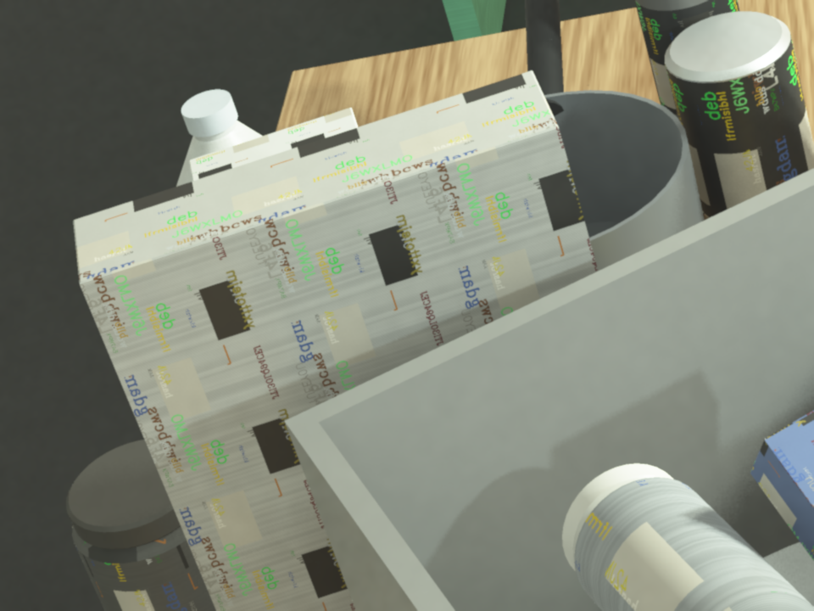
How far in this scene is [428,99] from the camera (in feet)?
5.617

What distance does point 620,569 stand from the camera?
996 millimetres

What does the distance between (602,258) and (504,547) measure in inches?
10.62

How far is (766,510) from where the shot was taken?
117.6cm

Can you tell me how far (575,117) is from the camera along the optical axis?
4.866 ft

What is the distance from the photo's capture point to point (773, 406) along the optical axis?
1.149 meters

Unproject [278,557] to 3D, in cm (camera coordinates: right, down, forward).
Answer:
(-6.1, 11.9, 117.4)

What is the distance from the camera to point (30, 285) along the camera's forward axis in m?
3.423

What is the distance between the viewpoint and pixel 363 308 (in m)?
1.109

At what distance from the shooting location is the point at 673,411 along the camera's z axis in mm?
1127

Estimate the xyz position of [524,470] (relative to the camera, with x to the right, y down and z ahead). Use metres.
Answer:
(0.052, 0.073, 1.110)

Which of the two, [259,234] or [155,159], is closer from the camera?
[259,234]

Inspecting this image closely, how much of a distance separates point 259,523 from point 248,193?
16.3 cm

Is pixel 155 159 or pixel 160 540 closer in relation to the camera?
pixel 160 540

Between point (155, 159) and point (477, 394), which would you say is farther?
point (155, 159)

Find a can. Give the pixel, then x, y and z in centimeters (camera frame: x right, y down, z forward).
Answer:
(739, 106), at (19.1, -11.4, 142.8)

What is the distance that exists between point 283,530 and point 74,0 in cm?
307.5

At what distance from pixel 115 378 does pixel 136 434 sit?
13.8 centimetres
